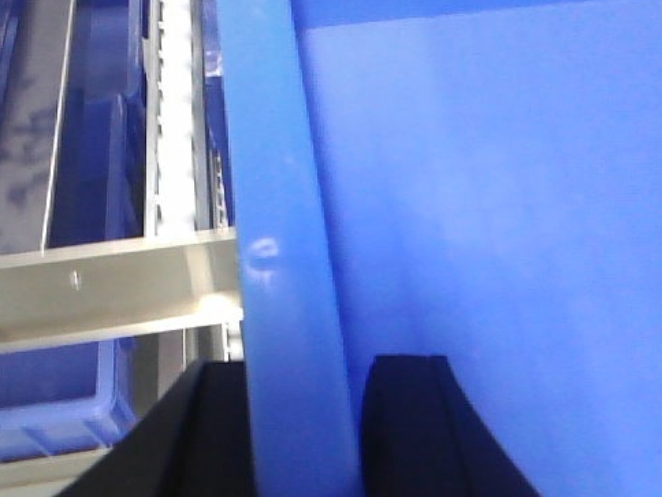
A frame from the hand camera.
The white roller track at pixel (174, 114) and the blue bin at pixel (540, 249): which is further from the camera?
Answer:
The white roller track is the farther one.
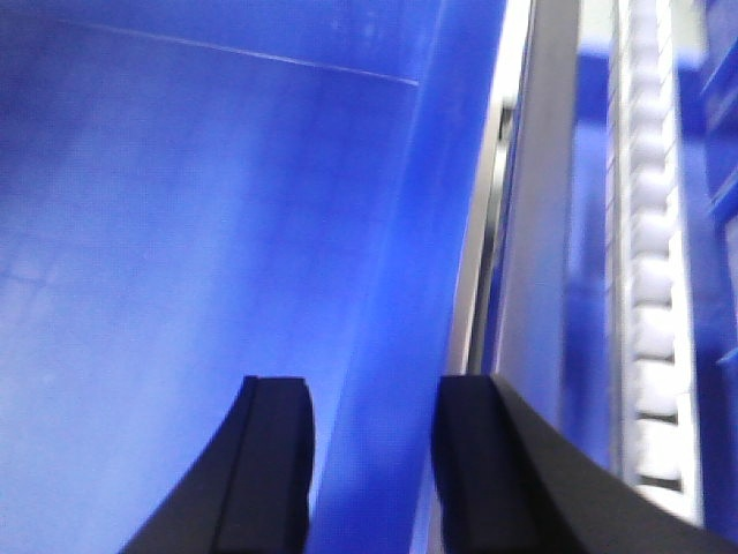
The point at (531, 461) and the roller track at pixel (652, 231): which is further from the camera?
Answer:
The roller track at pixel (652, 231) is the farther one.
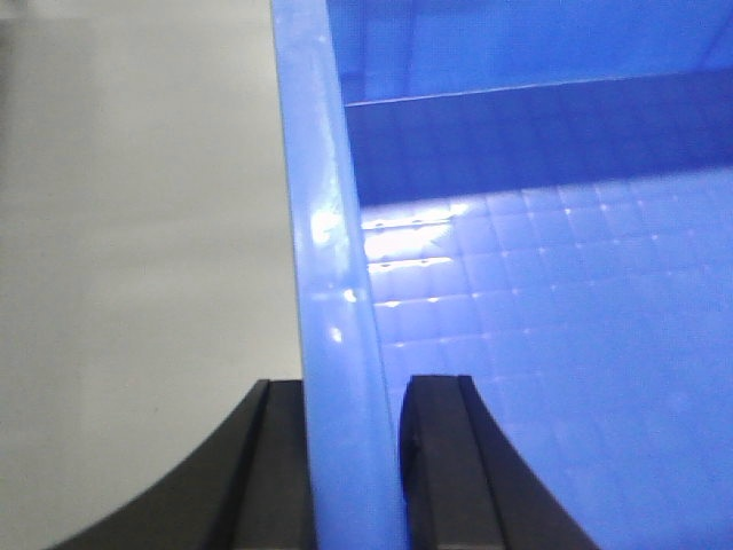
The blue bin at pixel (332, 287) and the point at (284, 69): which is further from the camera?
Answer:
The point at (284, 69) is the farther one.
